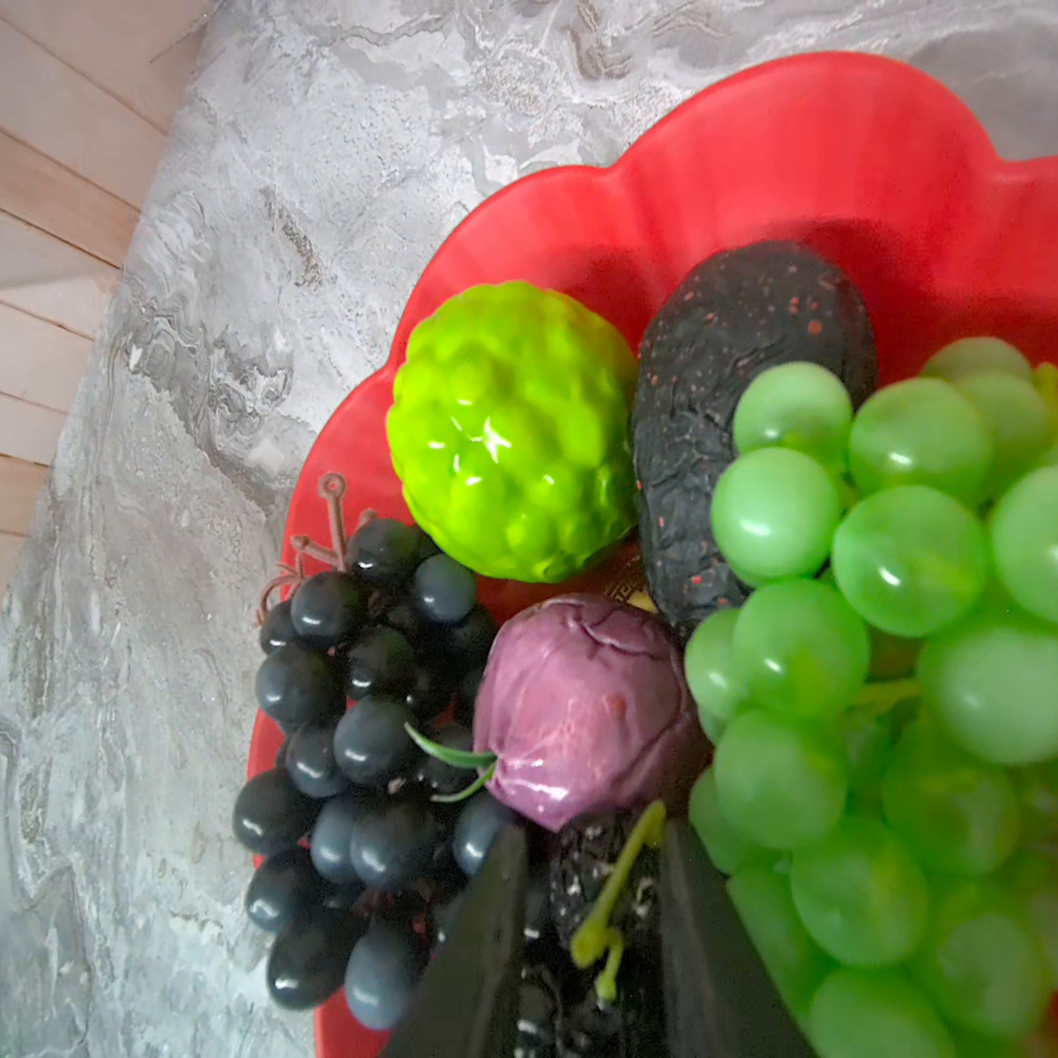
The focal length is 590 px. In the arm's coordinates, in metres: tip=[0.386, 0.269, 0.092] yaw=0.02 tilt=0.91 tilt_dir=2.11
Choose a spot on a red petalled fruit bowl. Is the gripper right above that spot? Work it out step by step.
Red petalled fruit bowl: at (876, 148)
Where the gripper would land: (631, 836)
Gap right in the picture ≈ 0.057 m
Gap up in the picture ≈ 0.124 m
Picture right, in the arm's axes = (cos(yaw), sin(yaw)) = (cos(0.02), sin(0.02)) = (1.000, 0.020)
Picture up, in the arm's axes = (-sin(yaw), cos(yaw)) = (-0.020, 1.000)
Move = gap right × picture right + gap up × picture up = 0.057 × (1.000, 0.020) + 0.124 × (-0.020, 1.000) = (0.055, 0.125) m
Target = tip + move = (0.386, 0.269) + (0.055, 0.125) = (0.441, 0.394) m
Length of the move = √(0.055² + 0.125²) = 0.137 m
Lined up (within 0.02 m)? 0.137 ≥ 0.02, so no
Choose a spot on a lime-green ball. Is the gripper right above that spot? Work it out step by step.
Lime-green ball: at (512, 391)
Where the gripper would land: (631, 836)
Gap right in the picture ≈ -0.016 m
Gap up in the picture ≈ 0.081 m
Picture right, in the arm's axes = (cos(yaw), sin(yaw)) = (cos(0.02), sin(0.02)) = (1.000, 0.020)
Picture up, in the arm's axes = (-sin(yaw), cos(yaw)) = (-0.020, 1.000)
Move = gap right × picture right + gap up × picture up = -0.016 × (1.000, 0.020) + 0.081 × (-0.020, 1.000) = (-0.018, 0.081) m
Target = tip + move = (0.386, 0.269) + (-0.018, 0.081) = (0.368, 0.350) m
Length of the move = √((-0.018)² + 0.081²) = 0.083 m
Lined up (within 0.02 m)? 0.083 ≥ 0.02, so no
